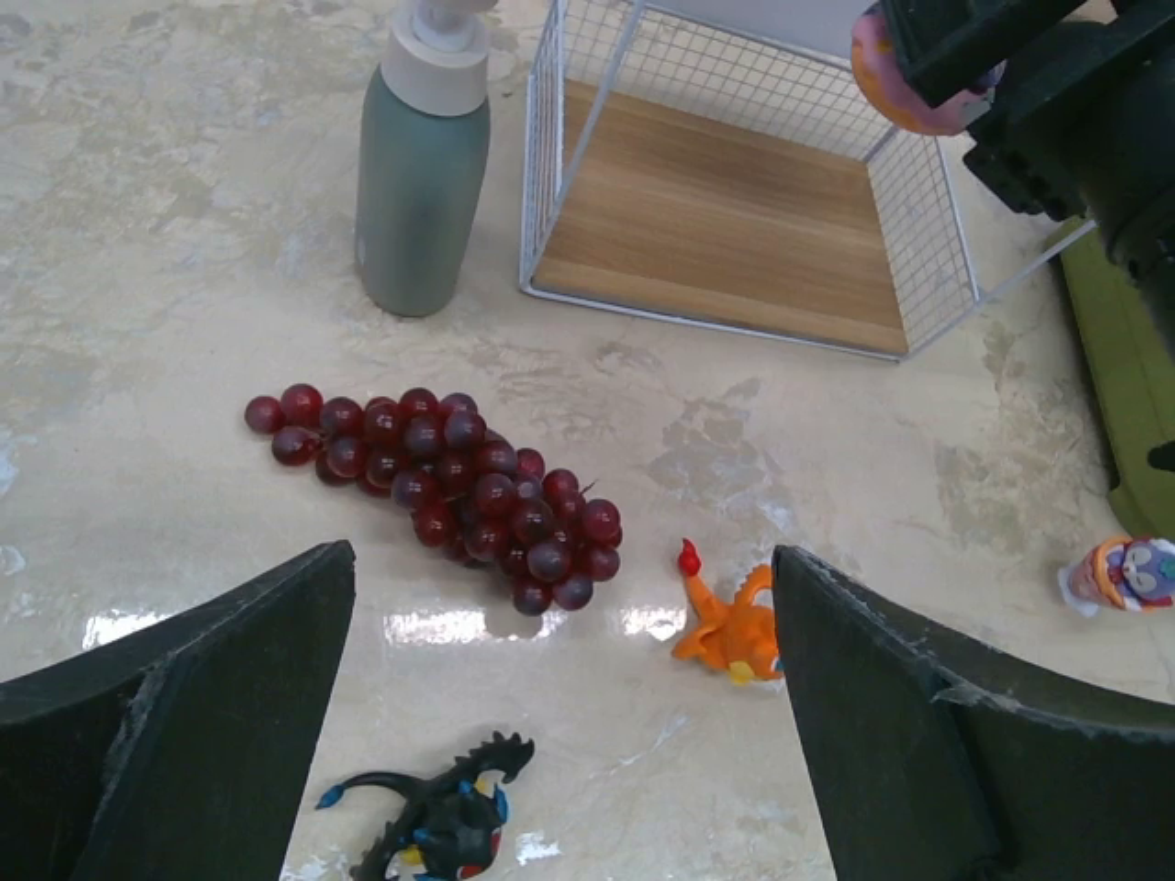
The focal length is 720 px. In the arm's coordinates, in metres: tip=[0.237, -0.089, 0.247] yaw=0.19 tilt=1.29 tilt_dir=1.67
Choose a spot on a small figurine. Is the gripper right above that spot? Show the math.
Small figurine: at (447, 830)
Spot straight below the gripper: (432, 689)
Gap right in the image ≈ 0.005 m
Gap up in the image ≈ -0.059 m
Image right, in the arm's axes = (cos(yaw), sin(yaw)) = (cos(0.19), sin(0.19)) = (0.982, 0.189)
Image up, in the arm's axes = (-sin(yaw), cos(yaw)) = (-0.189, 0.982)
Move = gap right * image right + gap up * image up = 0.005 * (0.982, 0.189) + (-0.059) * (-0.189, 0.982) = (0.016, -0.057) m
Goal = tip + move = (0.237, -0.089) + (0.016, -0.057) = (0.253, -0.146) m
Distance to move = sqrt(0.016^2 + (-0.057)^2) = 0.059 m
Lined up (within 0.02 m)? 0.059 >= 0.02, so no
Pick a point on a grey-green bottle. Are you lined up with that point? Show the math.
Grey-green bottle: at (426, 105)
Spot straight below the gripper: (432, 689)
Gap right in the image ≈ -0.041 m
Gap up in the image ≈ 0.223 m
Image right, in the arm's axes = (cos(yaw), sin(yaw)) = (cos(0.19), sin(0.19)) = (0.982, 0.189)
Image up, in the arm's axes = (-sin(yaw), cos(yaw)) = (-0.189, 0.982)
Move = gap right * image right + gap up * image up = -0.041 * (0.982, 0.189) + 0.223 * (-0.189, 0.982) = (-0.082, 0.211) m
Goal = tip + move = (0.237, -0.089) + (-0.082, 0.211) = (0.155, 0.122) m
Distance to move = sqrt((-0.082)^2 + 0.211^2) = 0.226 m
Lined up (within 0.02 m)? 0.226 >= 0.02, so no
